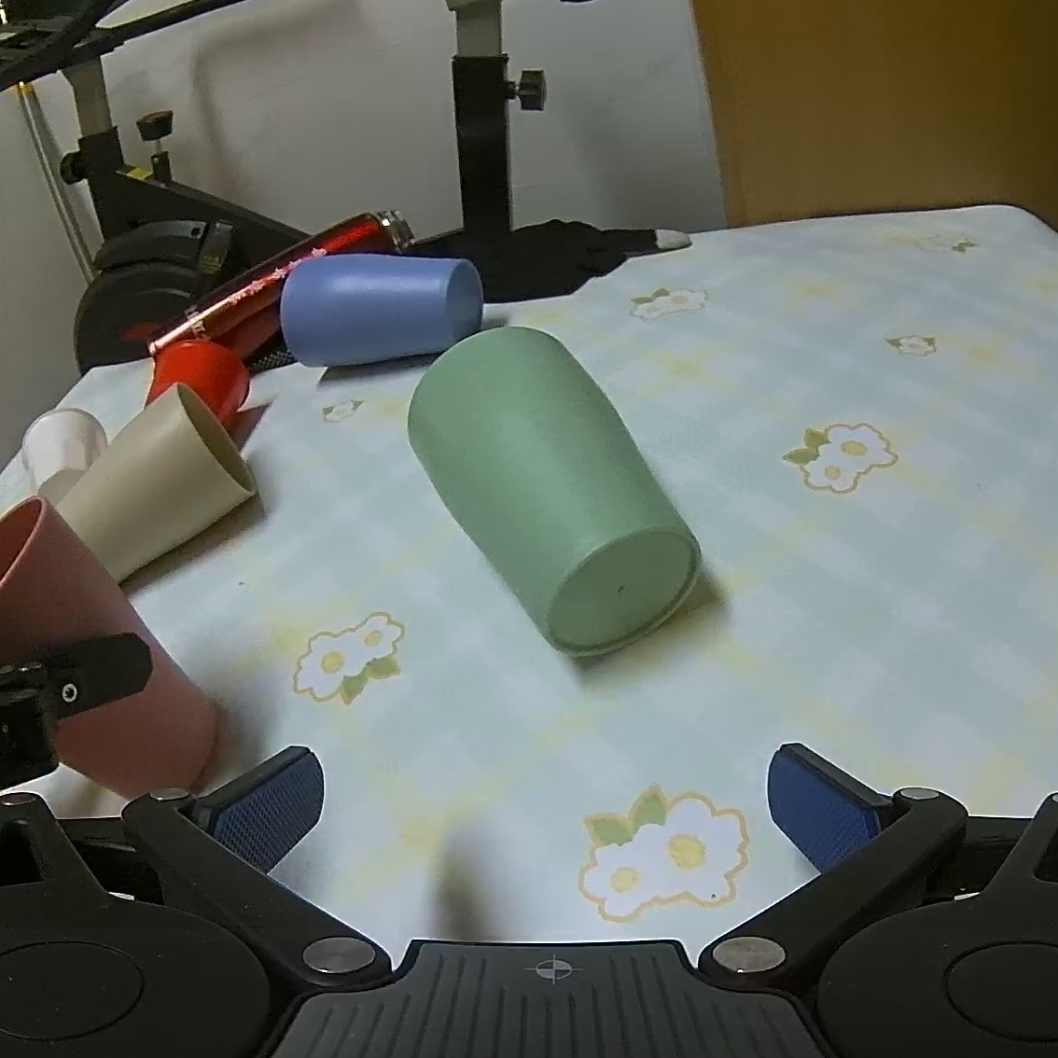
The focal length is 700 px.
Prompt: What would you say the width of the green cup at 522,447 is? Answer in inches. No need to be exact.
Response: ~2 inches.

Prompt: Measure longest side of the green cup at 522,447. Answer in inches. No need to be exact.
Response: ~5 inches.

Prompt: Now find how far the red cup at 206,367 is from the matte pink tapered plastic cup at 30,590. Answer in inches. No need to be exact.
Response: ~10 inches.

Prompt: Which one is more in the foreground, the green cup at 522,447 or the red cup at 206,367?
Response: The green cup.

